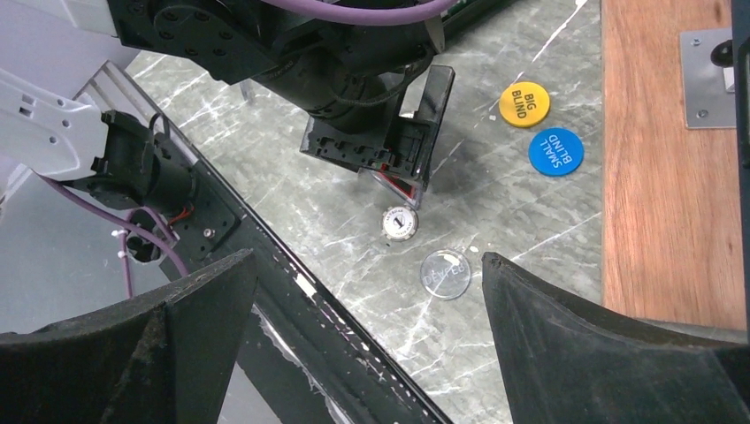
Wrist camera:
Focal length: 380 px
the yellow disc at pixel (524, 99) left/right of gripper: Right
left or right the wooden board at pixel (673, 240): Right
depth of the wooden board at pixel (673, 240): 32.2 cm
